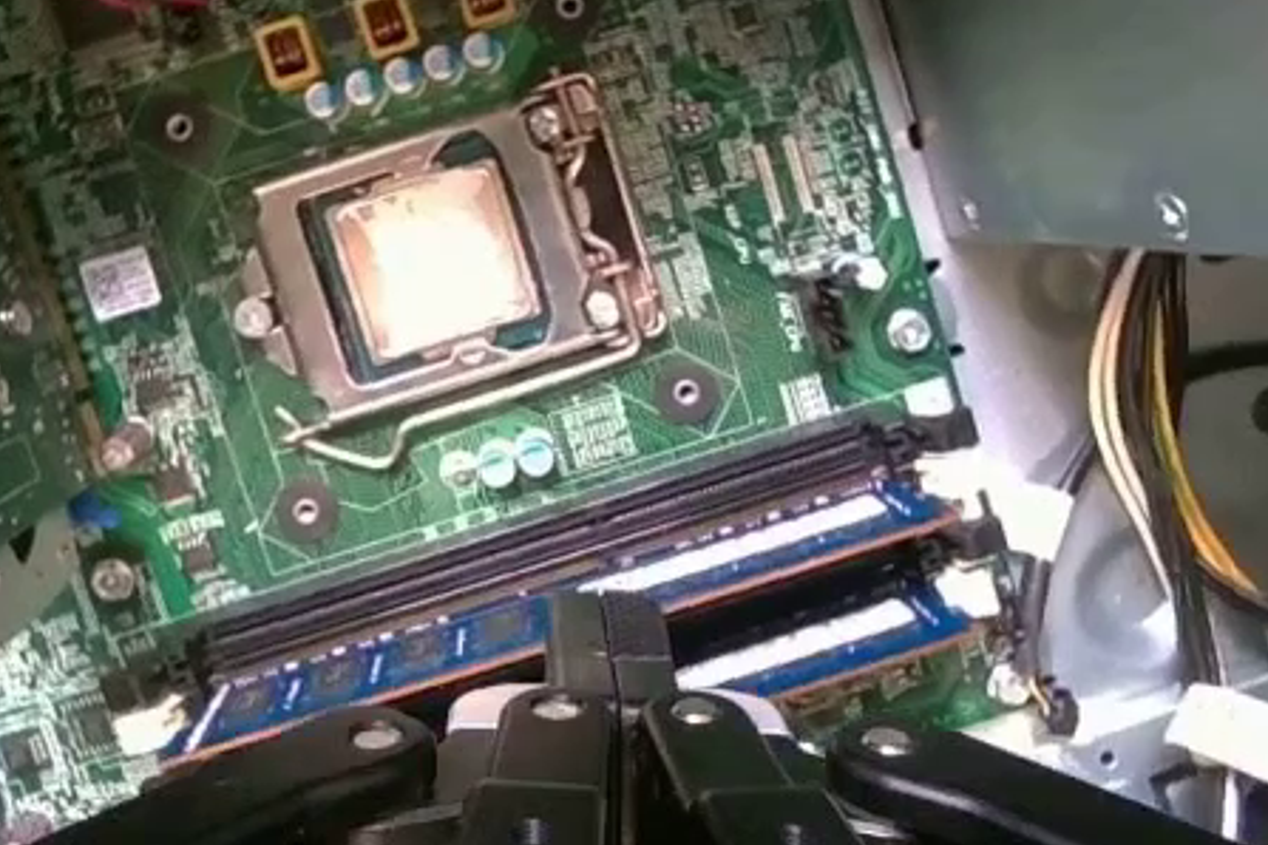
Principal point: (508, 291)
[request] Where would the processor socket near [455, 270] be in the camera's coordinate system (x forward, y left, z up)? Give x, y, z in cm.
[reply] (20.4, 1.0, 0.4)
